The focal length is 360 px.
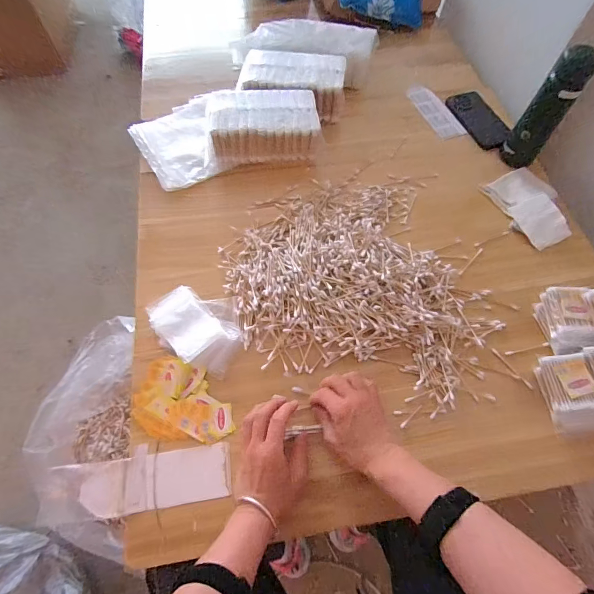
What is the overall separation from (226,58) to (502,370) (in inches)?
36.59

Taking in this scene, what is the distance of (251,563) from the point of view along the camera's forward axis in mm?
343

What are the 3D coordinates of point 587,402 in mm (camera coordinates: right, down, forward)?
(341, 124, 417)

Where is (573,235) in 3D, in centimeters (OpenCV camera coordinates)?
(42.5, -9.4, 54.6)

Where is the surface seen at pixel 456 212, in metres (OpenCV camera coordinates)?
(0.274, -0.144, 0.609)

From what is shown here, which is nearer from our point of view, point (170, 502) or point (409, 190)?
point (170, 502)

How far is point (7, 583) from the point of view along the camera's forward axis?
0.666 metres

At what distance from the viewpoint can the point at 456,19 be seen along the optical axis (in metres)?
0.841

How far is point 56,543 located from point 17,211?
111.0 centimetres

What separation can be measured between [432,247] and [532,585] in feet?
1.423

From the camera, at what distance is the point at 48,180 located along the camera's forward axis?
133.0 cm

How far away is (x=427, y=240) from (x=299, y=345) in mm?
281

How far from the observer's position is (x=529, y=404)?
1.500ft

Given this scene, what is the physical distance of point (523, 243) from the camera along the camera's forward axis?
56.6 cm

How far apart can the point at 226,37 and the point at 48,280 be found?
1024 millimetres

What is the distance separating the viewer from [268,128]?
601 millimetres

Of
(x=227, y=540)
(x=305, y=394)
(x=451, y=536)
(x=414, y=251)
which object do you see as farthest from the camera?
(x=414, y=251)

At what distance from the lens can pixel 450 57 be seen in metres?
0.781

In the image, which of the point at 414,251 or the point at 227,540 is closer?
the point at 227,540

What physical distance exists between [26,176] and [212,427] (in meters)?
1.379

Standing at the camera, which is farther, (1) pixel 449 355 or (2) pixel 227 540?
(1) pixel 449 355

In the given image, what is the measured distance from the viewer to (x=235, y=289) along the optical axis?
0.535 metres

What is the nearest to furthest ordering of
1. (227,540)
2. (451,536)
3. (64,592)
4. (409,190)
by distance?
(451,536), (227,540), (409,190), (64,592)
